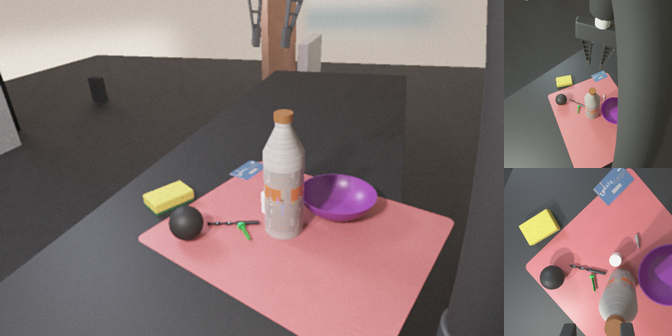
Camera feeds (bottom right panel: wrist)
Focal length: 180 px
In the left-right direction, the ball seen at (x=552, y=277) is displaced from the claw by 0.123 m to the left.
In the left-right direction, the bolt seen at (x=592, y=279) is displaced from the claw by 0.032 m to the left.
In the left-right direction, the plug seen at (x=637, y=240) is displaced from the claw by 0.077 m to the right.
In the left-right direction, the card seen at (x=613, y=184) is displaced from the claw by 0.019 m to the right.
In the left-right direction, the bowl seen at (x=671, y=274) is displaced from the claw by 0.161 m to the right.
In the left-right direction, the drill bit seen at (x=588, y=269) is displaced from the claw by 0.041 m to the left.
